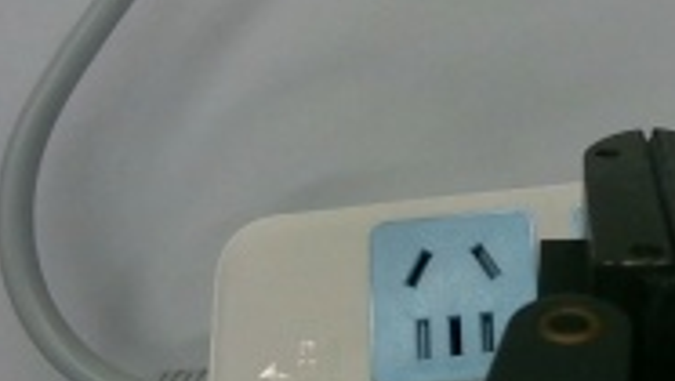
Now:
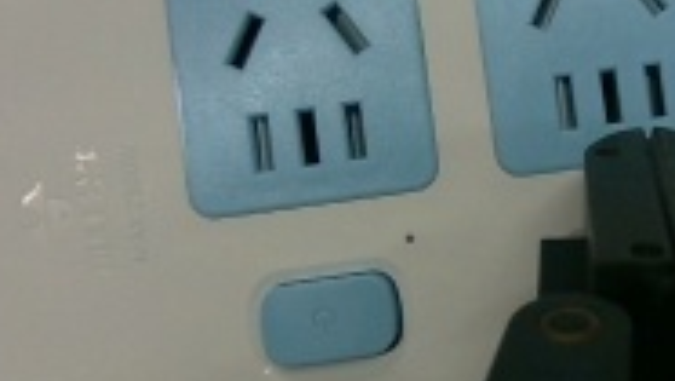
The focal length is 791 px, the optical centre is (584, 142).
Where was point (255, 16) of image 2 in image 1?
[427, 252]
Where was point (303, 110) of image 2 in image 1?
[453, 317]
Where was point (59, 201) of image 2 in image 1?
[285, 375]
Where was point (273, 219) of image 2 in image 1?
out of view
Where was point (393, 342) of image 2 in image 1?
out of view
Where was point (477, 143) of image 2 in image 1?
hidden
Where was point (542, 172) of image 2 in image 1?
hidden
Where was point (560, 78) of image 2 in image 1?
hidden
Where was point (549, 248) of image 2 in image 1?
on the gripper
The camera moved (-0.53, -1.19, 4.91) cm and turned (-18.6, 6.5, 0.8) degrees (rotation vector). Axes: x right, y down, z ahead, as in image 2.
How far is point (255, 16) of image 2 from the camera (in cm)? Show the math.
Same point in image 1: (427, 252)
Lens distortion: small
Without the rotation = (427, 252) rotated by (18.6, -6.5, -0.8) degrees = (329, -5)
Shift in x = 329 - 255 = 74 px
Pixels from centre = 329 - 584 = -255 px
Depth = (focal length · move right - pixels from centre · move ahead) / shift = (791 · (-0.53) - (-255) · 4.91) / 74 = (-419.23 - (-1252.05)) / 74 = 832.82 / 74 = 11.3 cm
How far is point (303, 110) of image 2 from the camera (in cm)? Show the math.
Same point in image 1: (453, 317)
Lens distortion: small
Without the rotation = (453, 317) rotated by (18.6, -6.5, -0.8) degrees = (362, 60)
Shift in x = 362 - 303 = 59 px
Pixels from centre = 362 - 584 = -222 px
Depth = (focal length · move right - pixels from centre · move ahead) / shift = (791 · (-0.53) - (-222) · 4.91) / 59 = (-419.23 - (-1090.02)) / 59 = 670.79 / 59 = 11.4 cm
